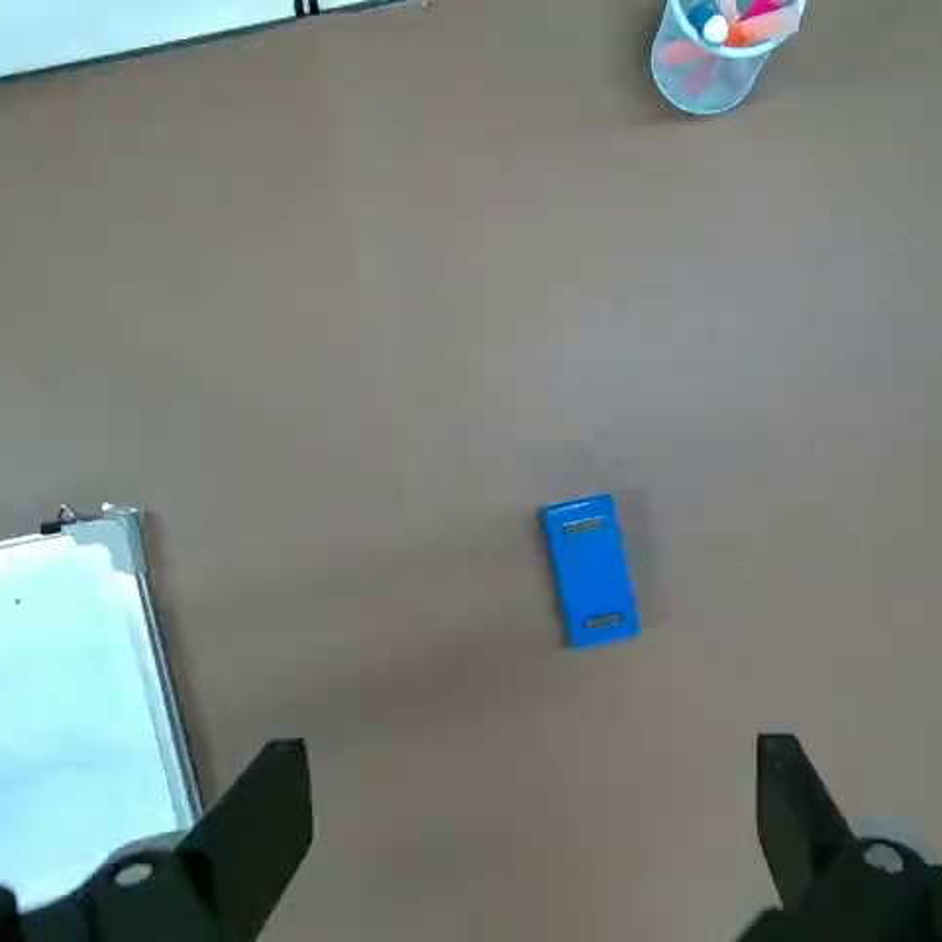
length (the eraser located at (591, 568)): 4.3 in
